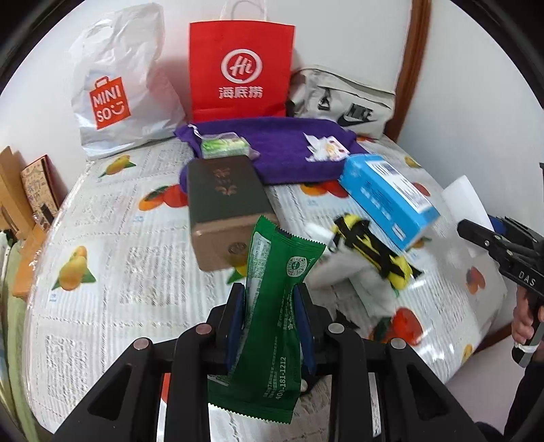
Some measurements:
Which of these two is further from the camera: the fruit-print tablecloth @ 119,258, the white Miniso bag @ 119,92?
white Miniso bag
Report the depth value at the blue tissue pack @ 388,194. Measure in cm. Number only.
24.7
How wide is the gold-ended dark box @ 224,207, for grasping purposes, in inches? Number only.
3.0
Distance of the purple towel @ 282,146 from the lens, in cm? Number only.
39.6
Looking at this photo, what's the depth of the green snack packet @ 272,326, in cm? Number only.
10.2
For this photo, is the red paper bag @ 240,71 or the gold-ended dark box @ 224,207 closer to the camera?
gold-ended dark box
